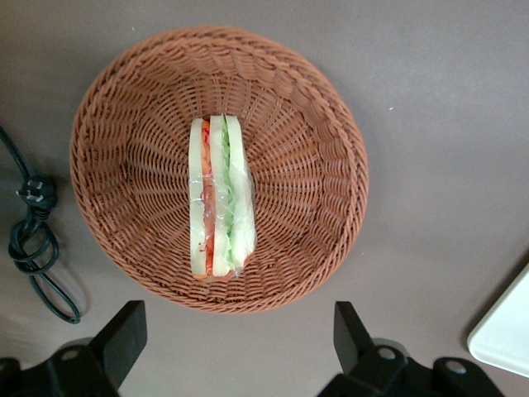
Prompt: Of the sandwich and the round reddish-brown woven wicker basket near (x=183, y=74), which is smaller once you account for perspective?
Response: The sandwich.

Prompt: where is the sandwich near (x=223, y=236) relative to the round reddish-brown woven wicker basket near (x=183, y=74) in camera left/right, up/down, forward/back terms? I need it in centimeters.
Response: 4.4 centimeters right, 15.0 centimeters down and 4.0 centimeters back.

